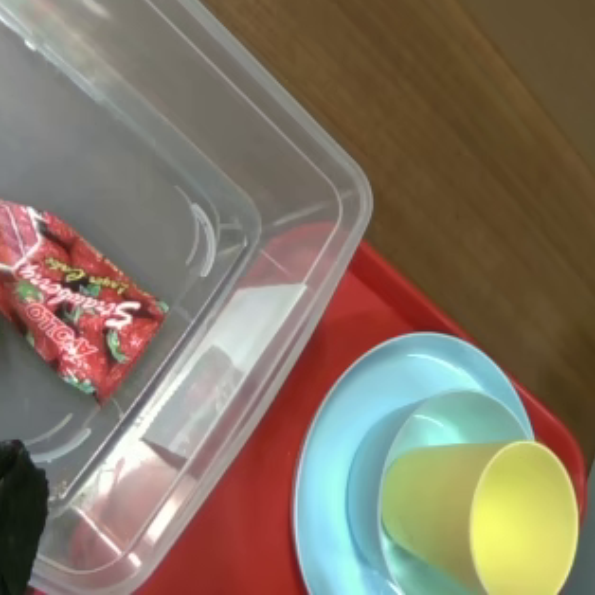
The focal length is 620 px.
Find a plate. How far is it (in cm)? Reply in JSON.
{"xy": [419, 366], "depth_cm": 38.3}
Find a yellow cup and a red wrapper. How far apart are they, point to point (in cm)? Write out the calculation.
Yellow cup: pixel (478, 497), depth ≈ 27.6 cm
Red wrapper: pixel (86, 317), depth ≈ 27.4 cm
Offset across the image ≈ 19.4 cm
Depth offset = 27.6 − 27.4 = 0.2 cm
Distance = √(offset across the image² + depth offset²) = √(19.4² + 0.2²) = 19.4 cm
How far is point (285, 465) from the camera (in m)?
0.328
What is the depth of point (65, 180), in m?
0.292
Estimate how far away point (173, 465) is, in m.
0.222
